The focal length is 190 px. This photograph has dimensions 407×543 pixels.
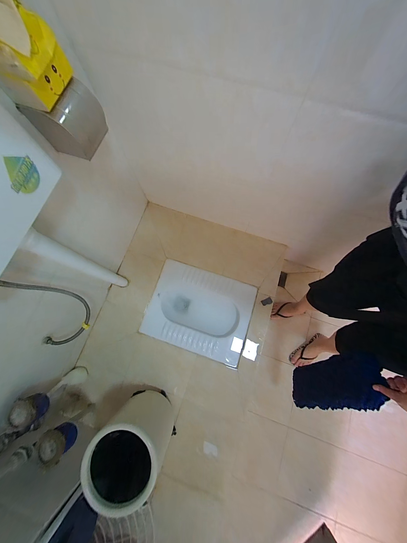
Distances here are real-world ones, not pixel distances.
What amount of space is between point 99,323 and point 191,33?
3.621 feet

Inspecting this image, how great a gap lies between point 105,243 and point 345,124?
3.316ft

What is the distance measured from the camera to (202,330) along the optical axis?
1027 millimetres

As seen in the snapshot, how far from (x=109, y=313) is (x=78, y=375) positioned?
0.322 m

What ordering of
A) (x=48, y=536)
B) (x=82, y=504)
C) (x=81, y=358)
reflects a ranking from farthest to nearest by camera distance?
1. (x=81, y=358)
2. (x=82, y=504)
3. (x=48, y=536)

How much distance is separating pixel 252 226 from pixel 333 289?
1.697ft

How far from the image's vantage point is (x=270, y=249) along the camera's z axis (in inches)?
42.82

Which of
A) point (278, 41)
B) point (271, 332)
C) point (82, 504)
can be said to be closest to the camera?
point (278, 41)

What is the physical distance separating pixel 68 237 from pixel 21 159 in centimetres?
41.7

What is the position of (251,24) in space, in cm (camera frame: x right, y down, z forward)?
(8.5, -43.8, 33.8)

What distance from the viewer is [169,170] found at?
0.865 meters

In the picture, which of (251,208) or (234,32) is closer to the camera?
(234,32)

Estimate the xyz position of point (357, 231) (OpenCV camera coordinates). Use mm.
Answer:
(614, -162, 759)

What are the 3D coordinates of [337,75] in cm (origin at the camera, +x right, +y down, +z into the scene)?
(26.9, -39.2, 38.0)

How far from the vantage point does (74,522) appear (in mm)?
638

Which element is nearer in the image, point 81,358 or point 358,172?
point 358,172

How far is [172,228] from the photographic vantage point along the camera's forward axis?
1.126m

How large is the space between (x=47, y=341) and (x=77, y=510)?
1.986 ft

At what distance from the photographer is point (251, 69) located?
410 mm

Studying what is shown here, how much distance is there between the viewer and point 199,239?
111.2 centimetres

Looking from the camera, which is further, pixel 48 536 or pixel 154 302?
pixel 154 302

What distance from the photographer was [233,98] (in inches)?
19.06

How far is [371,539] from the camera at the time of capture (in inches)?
36.21
